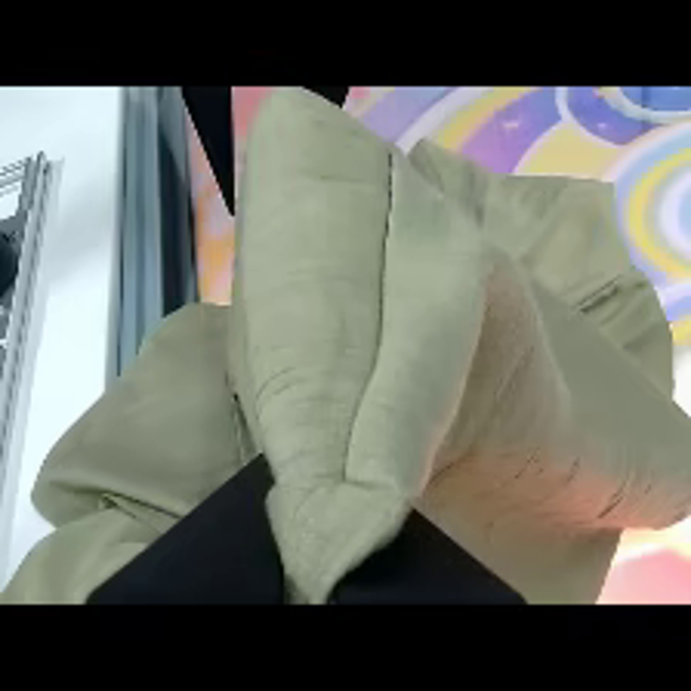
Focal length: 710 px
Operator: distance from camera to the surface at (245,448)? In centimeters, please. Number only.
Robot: 42.8
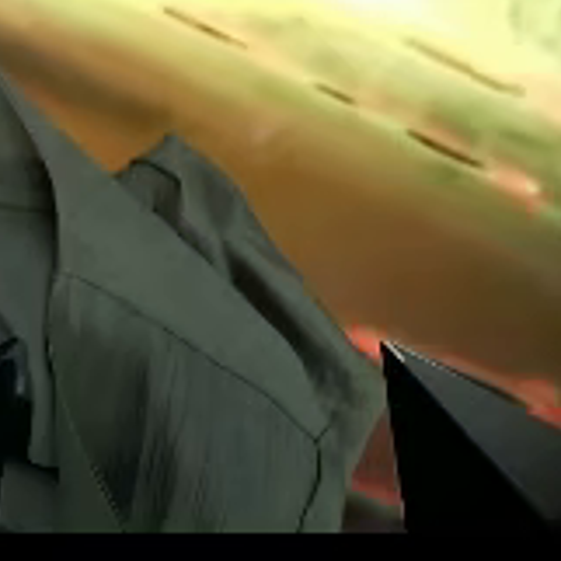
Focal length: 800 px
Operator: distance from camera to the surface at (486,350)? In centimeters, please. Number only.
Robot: 32.7
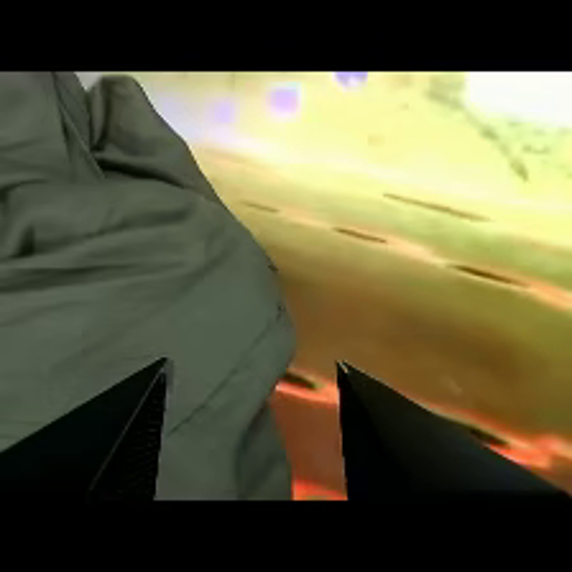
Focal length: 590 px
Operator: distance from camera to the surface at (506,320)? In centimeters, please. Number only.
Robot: 30.4
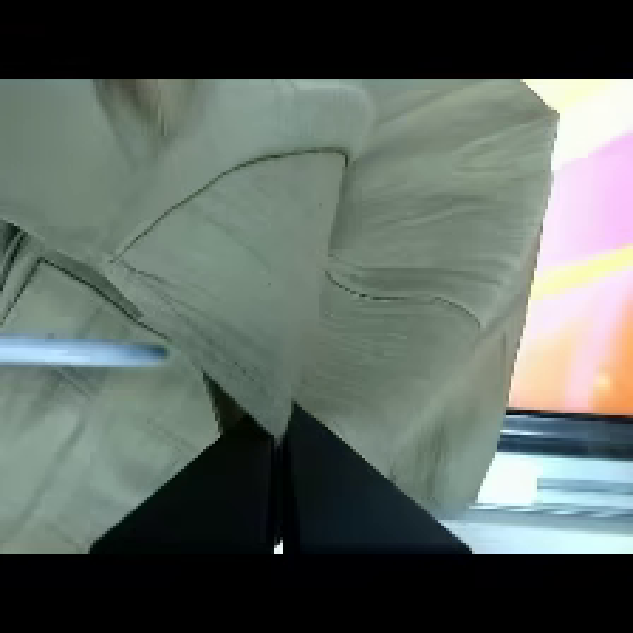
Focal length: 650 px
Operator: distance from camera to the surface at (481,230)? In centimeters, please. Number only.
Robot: 29.2
